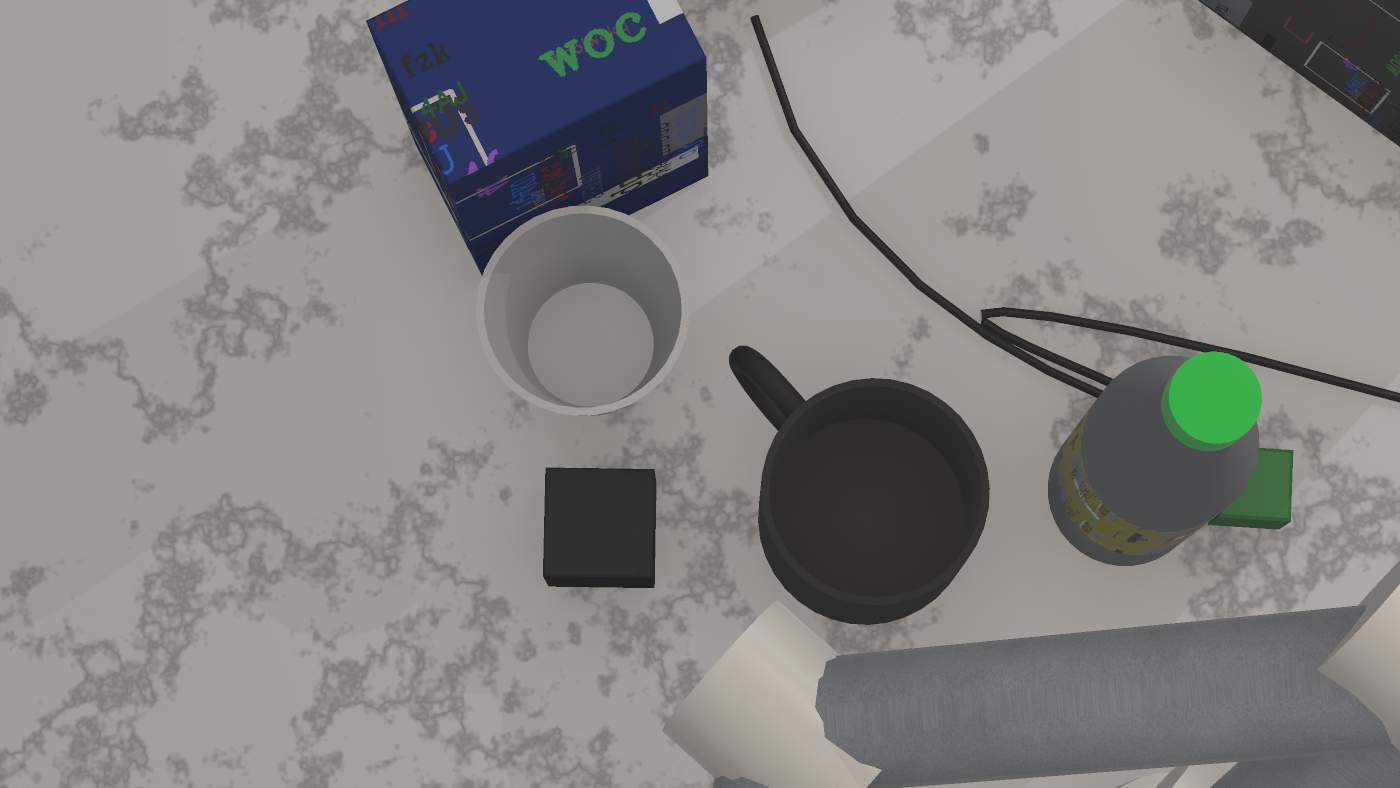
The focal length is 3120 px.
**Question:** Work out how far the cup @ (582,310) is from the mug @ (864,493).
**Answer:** The 3D distance between the cup @ (582,310) and the mug @ (864,493) comes to 0.4 feet.

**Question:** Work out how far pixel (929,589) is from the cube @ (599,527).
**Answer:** The 3D distance between pixel (929,589) and the cube @ (599,527) comes to 0.4 feet.

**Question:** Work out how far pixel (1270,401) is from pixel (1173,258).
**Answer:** The 3D distance between pixel (1270,401) and pixel (1173,258) comes to 0.2 feet.

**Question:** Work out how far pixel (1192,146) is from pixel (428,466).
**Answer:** The 3D distance between pixel (1192,146) and pixel (428,466) comes to 1.1 feet.

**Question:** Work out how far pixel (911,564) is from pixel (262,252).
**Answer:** The 3D distance between pixel (911,564) and pixel (262,252) comes to 0.9 feet.

